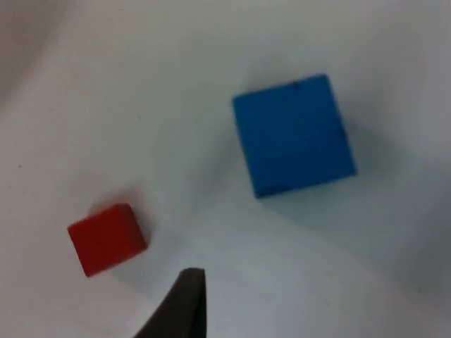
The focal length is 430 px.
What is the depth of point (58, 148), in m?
0.26
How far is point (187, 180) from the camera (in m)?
0.26
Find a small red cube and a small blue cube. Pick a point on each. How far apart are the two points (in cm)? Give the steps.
Small red cube: pixel (107, 239), depth ≈ 22.6 cm
Small blue cube: pixel (292, 132), depth ≈ 20.7 cm
Gap across the image ≈ 10.8 cm
Depth gap = 22.6 − 20.7 = 1.9 cm
Straight-line distance = √(gap across the image² + depth gap²) = √(10.8² + 1.9²) = 11.0 cm
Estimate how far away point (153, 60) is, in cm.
26.4
